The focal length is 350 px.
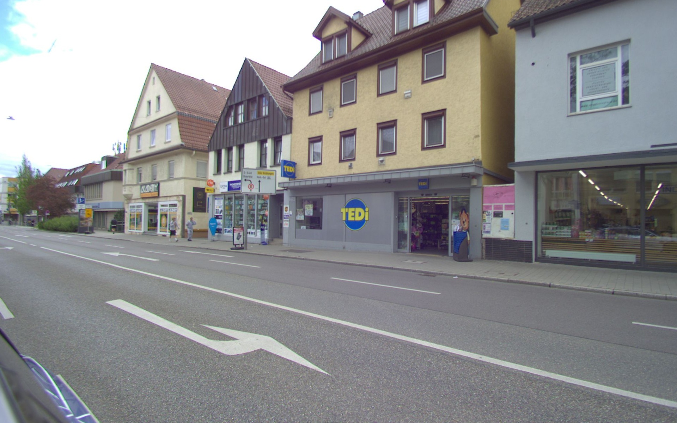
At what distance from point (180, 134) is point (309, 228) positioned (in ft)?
52.2

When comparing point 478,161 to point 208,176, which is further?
point 208,176

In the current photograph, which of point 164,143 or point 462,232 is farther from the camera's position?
point 164,143

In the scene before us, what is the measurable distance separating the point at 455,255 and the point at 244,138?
15.5 metres

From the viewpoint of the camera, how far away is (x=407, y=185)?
14701 millimetres

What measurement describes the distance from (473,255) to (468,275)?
11.4 feet

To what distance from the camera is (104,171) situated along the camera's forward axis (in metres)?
52.1

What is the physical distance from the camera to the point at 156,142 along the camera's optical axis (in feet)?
104

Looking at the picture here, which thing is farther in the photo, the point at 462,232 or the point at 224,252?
the point at 224,252

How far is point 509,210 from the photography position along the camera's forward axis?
12.2 meters

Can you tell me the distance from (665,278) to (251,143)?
65.2 ft

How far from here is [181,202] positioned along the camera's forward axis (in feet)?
92.3

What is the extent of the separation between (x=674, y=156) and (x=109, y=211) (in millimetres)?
56028

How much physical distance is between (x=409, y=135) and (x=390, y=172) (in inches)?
67.4

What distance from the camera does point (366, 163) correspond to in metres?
16.3

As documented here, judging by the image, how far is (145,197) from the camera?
3251 centimetres

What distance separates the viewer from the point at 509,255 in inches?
475

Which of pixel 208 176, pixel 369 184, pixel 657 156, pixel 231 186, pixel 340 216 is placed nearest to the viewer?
pixel 657 156

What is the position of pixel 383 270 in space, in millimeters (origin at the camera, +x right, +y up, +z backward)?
(1581, -1832, -11074)

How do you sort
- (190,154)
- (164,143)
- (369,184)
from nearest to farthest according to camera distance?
(369,184), (190,154), (164,143)

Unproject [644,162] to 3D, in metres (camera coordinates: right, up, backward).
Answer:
(8.89, 1.32, -10.05)

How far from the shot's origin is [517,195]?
473 inches

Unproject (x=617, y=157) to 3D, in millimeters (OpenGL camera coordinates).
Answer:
(7619, 1372, -9416)
